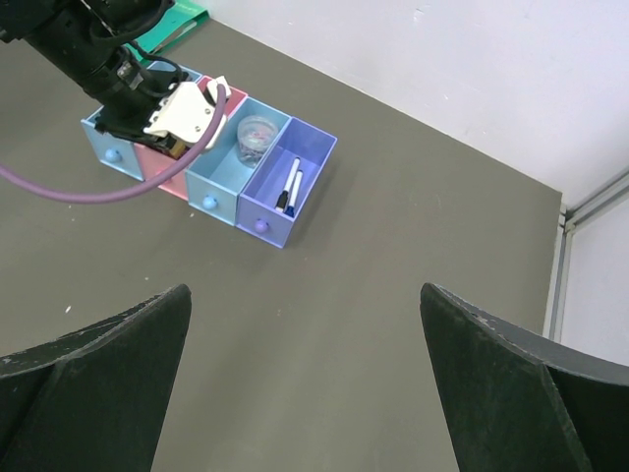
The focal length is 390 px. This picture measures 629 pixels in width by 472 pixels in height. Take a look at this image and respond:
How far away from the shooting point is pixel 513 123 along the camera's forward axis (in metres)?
0.658

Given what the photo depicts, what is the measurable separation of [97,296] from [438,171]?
554 mm

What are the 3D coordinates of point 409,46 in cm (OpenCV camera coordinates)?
(15.9, -32.1, 63.8)

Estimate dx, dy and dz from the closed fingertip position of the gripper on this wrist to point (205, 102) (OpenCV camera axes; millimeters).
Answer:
(-99, -149, 214)

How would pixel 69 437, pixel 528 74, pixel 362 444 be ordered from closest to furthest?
pixel 69 437, pixel 362 444, pixel 528 74

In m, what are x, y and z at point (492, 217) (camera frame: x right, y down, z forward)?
(0.300, -0.036, 0.642)

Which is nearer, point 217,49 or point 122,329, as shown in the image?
point 122,329

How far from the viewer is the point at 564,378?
6.6 cm

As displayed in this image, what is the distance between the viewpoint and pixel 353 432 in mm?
437

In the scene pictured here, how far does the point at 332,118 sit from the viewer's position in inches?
26.89

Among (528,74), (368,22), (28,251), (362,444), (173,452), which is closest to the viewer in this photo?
(173,452)

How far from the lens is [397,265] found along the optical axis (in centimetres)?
55.8

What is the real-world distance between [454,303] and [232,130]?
1.663 feet

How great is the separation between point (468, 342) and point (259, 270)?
1.387ft

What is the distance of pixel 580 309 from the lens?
23.34 inches

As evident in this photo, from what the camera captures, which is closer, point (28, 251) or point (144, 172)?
point (28, 251)

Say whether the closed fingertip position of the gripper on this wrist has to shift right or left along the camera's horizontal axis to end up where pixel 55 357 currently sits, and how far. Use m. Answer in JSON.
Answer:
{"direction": "left", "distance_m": 0.049}

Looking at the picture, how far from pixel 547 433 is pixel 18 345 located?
1.663ft

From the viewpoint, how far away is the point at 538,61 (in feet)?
1.875

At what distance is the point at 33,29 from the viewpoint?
287mm

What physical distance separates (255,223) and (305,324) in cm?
14.5

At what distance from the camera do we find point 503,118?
0.659m

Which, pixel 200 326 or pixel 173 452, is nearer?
pixel 173 452

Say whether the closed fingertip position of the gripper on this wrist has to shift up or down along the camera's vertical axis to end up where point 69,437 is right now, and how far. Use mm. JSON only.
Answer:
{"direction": "down", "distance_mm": 19}

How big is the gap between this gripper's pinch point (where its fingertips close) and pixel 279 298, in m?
0.355

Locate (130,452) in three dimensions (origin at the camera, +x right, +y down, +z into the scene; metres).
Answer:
(-0.048, 0.056, 0.100)

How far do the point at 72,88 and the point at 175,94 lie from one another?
34.9 cm
